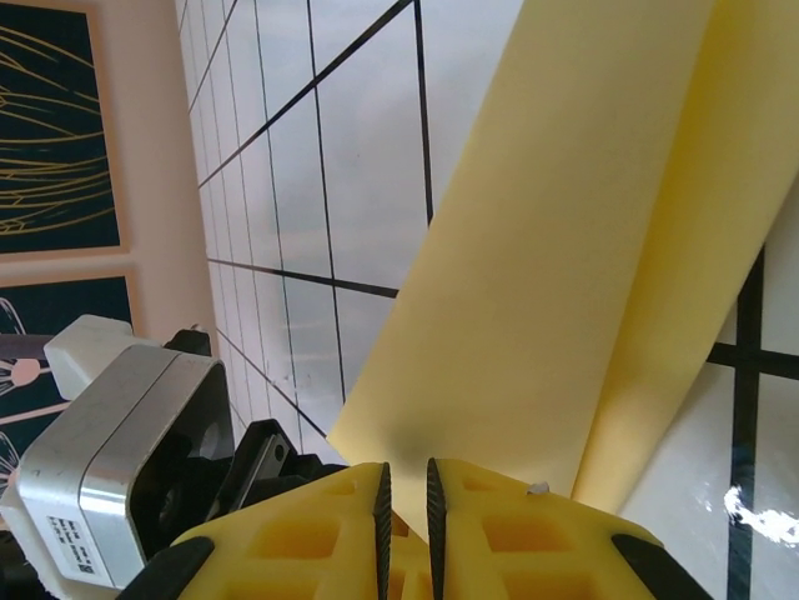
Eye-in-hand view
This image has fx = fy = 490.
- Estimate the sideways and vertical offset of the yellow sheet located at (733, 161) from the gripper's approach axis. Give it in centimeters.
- 5.3 centimeters right, 5.7 centimeters up
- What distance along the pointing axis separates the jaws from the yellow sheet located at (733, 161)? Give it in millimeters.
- 15 millimeters
